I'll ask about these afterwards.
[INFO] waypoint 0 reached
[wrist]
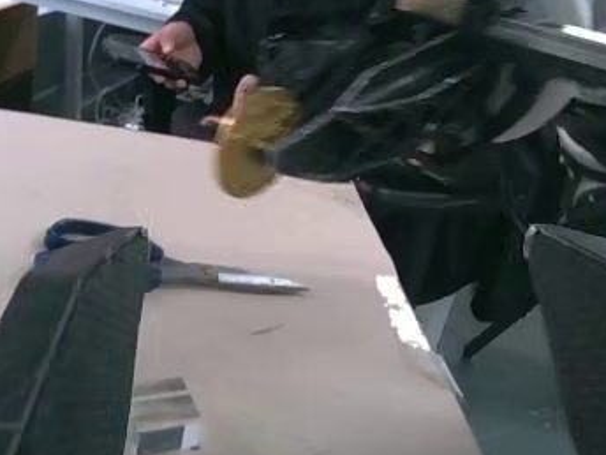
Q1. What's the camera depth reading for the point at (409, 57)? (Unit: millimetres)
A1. I'd say 197 millimetres.

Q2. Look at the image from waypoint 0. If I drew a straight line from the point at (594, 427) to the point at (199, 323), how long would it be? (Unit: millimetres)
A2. Looks like 326 millimetres.

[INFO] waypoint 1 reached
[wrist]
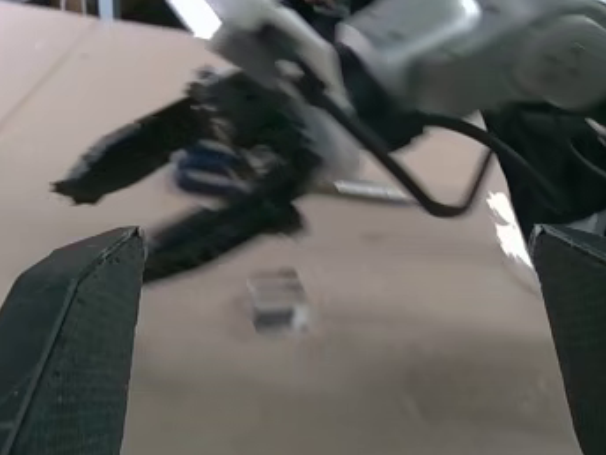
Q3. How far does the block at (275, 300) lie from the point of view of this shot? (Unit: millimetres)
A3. It's roughly 359 millimetres from the lens.

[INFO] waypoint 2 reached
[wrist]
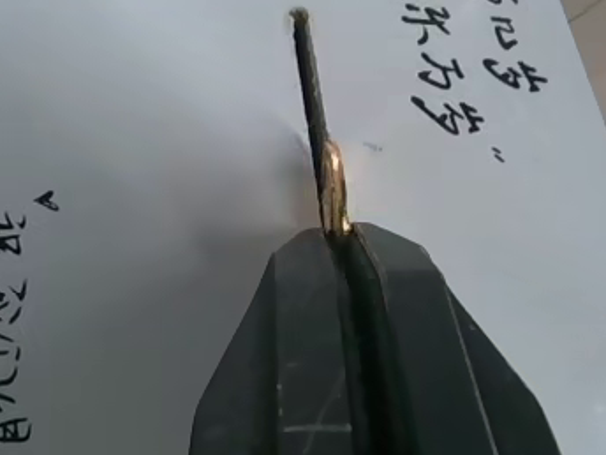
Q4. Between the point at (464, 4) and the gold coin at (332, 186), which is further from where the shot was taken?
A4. I think the point at (464, 4).

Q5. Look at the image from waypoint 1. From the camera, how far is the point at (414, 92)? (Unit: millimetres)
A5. About 310 millimetres from the camera.

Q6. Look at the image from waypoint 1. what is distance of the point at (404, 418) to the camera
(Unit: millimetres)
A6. Close to 329 millimetres.

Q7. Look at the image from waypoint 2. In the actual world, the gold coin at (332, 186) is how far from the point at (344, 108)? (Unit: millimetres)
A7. Just about 22 millimetres.

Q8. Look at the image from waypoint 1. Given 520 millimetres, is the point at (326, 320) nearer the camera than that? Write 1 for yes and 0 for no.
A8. 1

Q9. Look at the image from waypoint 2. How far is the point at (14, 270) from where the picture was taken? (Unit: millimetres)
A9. The point at (14, 270) sits about 100 millimetres away.

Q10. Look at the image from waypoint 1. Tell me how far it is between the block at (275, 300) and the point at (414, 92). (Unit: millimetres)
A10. ~127 millimetres

